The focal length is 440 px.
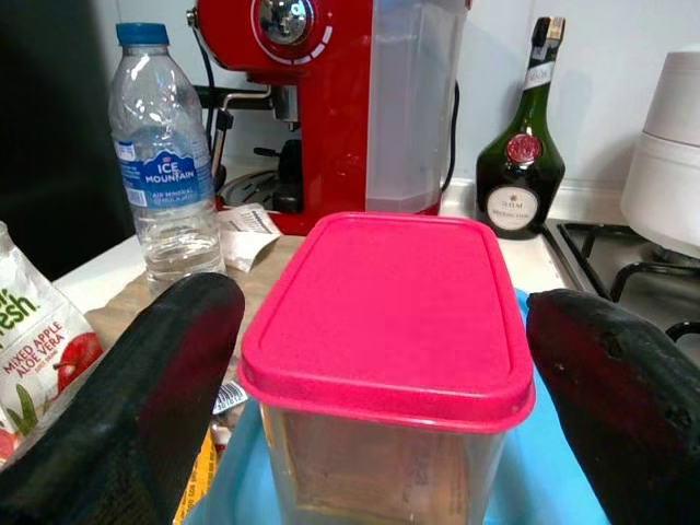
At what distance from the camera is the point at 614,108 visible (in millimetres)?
517

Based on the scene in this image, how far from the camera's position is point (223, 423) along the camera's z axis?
211 mm

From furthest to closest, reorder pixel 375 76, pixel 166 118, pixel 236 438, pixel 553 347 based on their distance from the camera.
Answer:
pixel 375 76
pixel 166 118
pixel 236 438
pixel 553 347

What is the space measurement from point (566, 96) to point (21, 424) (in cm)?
58.1

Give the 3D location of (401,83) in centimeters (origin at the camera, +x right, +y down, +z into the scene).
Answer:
(4.3, -15.0, 38.4)

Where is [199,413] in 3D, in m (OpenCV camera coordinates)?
(-0.029, 0.030, 0.084)

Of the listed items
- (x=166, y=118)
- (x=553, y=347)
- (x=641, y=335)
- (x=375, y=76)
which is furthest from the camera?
(x=375, y=76)

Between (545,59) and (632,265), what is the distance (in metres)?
0.22

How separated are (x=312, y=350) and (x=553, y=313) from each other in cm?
5.5

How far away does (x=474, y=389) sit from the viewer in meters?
0.09

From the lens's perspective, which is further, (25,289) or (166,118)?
(166,118)

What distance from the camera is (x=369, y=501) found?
0.12 m

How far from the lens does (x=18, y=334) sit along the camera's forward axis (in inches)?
8.12

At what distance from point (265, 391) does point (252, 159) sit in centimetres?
59.3

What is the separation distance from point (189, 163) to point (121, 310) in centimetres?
14.5

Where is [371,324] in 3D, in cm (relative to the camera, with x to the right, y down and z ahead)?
(0.5, 1.8, 11.7)

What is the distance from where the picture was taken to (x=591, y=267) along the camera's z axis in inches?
16.60

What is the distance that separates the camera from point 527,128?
464mm

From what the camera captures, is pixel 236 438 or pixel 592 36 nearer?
pixel 236 438

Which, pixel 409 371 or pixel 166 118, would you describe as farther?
pixel 166 118

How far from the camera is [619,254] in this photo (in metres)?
0.45

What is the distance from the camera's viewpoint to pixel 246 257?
1.283ft

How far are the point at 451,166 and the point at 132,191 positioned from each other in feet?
1.23
